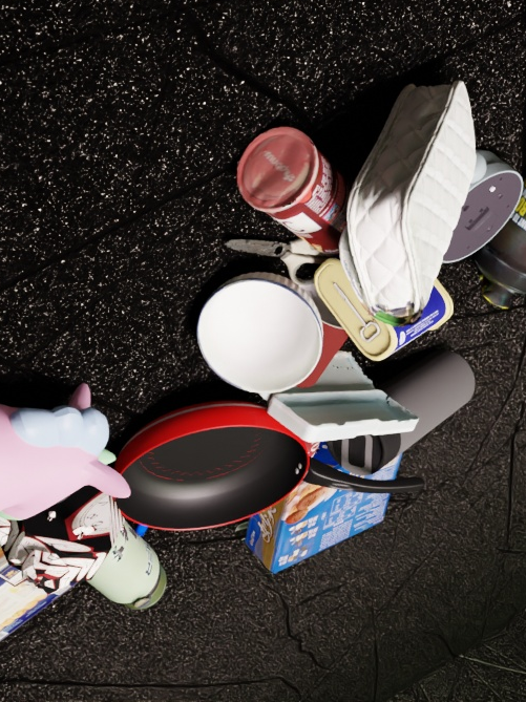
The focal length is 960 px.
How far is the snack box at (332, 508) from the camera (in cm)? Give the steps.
Edge pixels: (245, 540), (400, 464)
True size parallel to the image plane ≈ 23.4 cm
Size in the image = √((400 - 245)² + (540 - 464)²) = 173 px
Distance from the camera = focal length × true size / size in the image = 960 × 23.4 / 173 = 129.8 cm
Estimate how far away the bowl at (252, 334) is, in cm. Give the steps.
Edge pixels: (196, 334), (322, 334)
True size parallel to the image plane ≈ 11.9 cm
Size in the image = 322 - 196 = 126 px
Distance from the camera = focal length × true size / size in the image = 960 × 11.9 / 126 = 90.7 cm
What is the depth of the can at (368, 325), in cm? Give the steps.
Edge pixels: (320, 305), (454, 305)
True size parallel to the image plane ≈ 13.2 cm
Size in the image = 454 - 320 = 134 px
Distance from the camera = focal length × true size / size in the image = 960 × 13.2 / 134 = 94.6 cm
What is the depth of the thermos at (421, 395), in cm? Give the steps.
Edge pixels: (337, 462), (464, 359)
True size parallel to the image plane ≈ 20.4 cm
Size in the image = √((464 - 337)² + (462 - 359)²) = 164 px
Distance from the camera = focal length × true size / size in the image = 960 × 20.4 / 164 = 119.4 cm
